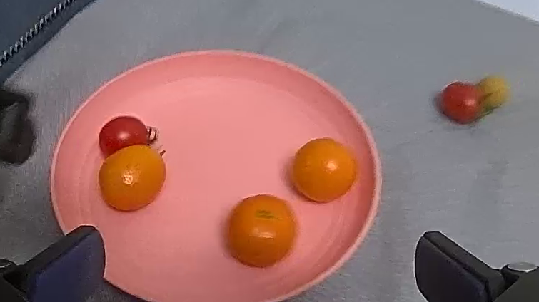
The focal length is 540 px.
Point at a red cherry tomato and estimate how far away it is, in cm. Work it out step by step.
Position in the image: (122, 135)
Edges: (99, 139), (149, 127)
Span in pixels = sqrt((149 - 99)^2 + (139 - 127)^2) = 51 px
True span ≈ 3.3 cm
Depth = focal length * true span / span in pixels = 540 * 3.3 / 51 = 34.9 cm
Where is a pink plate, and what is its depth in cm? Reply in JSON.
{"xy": [193, 81], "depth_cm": 38.0}
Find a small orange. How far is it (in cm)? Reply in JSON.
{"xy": [133, 178], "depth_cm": 29.9}
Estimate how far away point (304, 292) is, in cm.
28.2
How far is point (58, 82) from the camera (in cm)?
36.4
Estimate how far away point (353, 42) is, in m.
0.443
